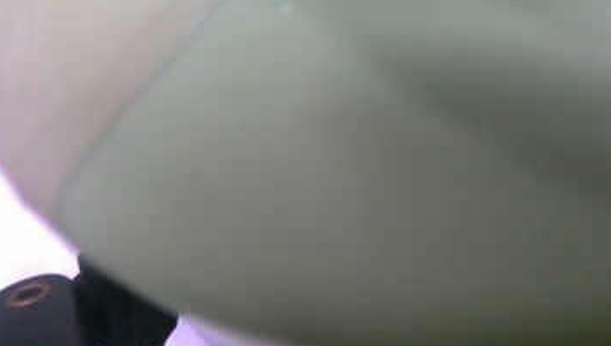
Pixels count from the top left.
(1) At what distance from the camera does point (191, 345) appear? Answer in a sentence.
Solution: Point (191, 345) lies at roughly 22.7cm from the camera.
(2) For this image, determine the depth of point (213, 341). Answer in a sentence.
Solution: Along the camera's viewing axis, point (213, 341) is 22.8cm out.
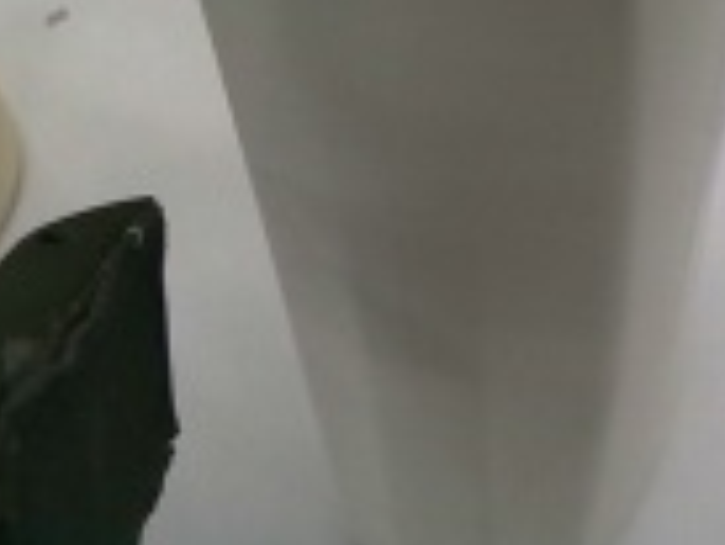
(3) At what distance from the camera does point (240, 261) appear? Answer in a sentence.
Solution: Point (240, 261) lies at roughly 23.5cm from the camera.
(4) For this image, determine the depth of point (526, 209). Answer in a sentence.
Solution: Along the camera's viewing axis, point (526, 209) is 11.5cm out.
